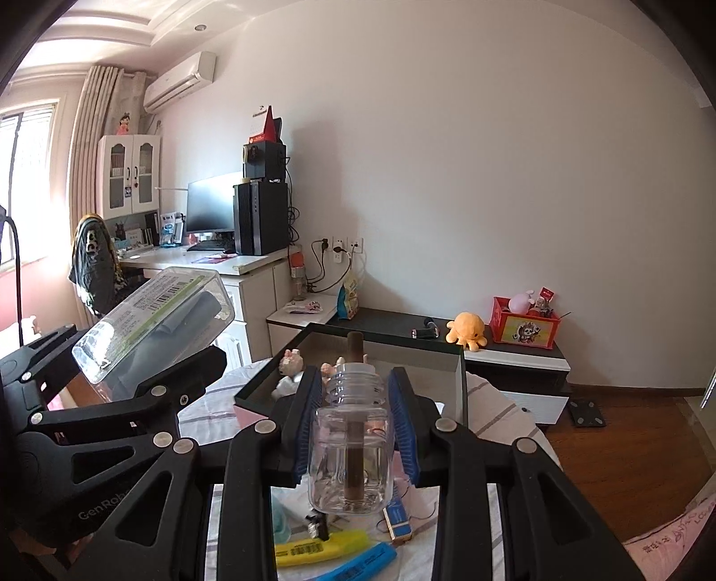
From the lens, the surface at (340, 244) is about 1.5 metres away.
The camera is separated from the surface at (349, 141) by 1.3 metres.
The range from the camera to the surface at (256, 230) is 1.2 metres.
